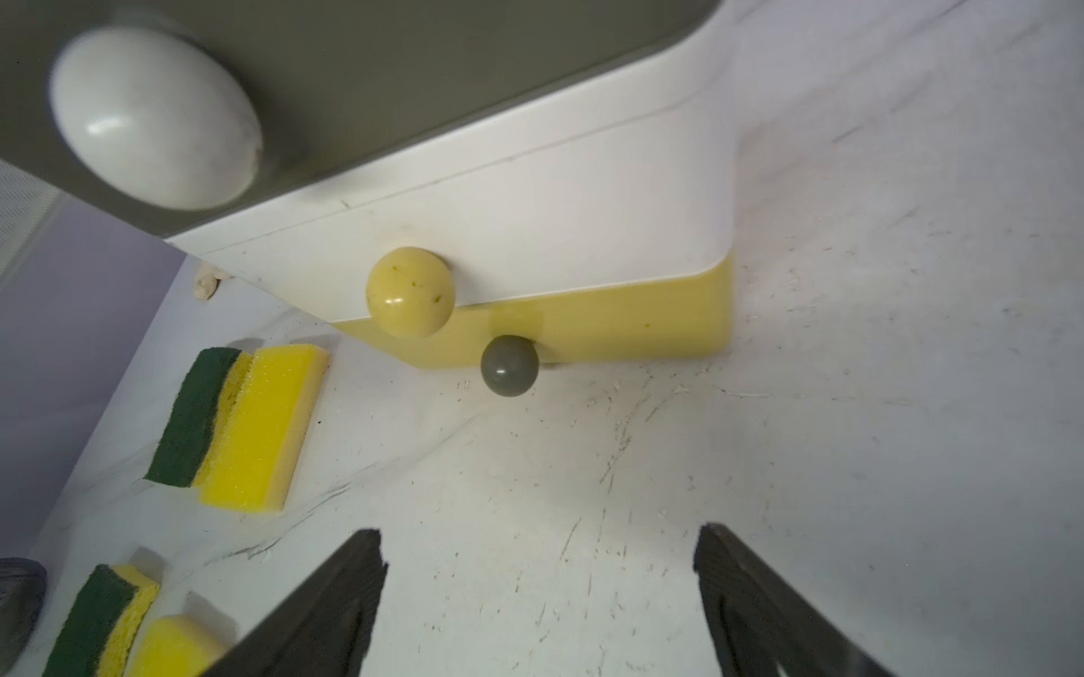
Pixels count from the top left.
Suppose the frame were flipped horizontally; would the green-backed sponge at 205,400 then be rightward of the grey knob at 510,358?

Yes

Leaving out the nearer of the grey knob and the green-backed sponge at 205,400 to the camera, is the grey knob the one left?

No

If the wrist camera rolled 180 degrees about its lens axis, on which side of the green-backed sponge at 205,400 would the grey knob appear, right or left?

Left

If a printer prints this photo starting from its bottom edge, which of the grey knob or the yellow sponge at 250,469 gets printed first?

The yellow sponge

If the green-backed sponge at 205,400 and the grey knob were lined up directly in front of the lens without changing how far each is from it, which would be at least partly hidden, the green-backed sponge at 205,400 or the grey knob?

The green-backed sponge

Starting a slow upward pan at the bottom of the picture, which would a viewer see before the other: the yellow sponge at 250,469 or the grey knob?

The yellow sponge

